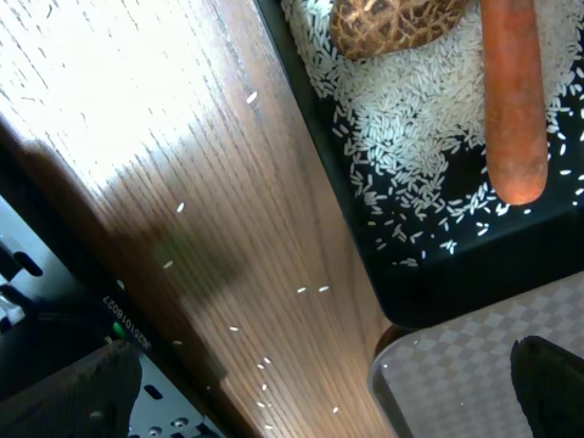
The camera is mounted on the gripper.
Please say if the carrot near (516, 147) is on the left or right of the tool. Right, as far as I can tell.
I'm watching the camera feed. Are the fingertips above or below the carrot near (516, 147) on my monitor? The fingertips appear below the carrot near (516, 147) in the photo.
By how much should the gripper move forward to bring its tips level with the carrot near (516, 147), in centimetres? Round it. Approx. 11 centimetres.
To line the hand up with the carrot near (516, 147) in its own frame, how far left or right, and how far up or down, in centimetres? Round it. Shift 9 centimetres to the right and 2 centimetres up.
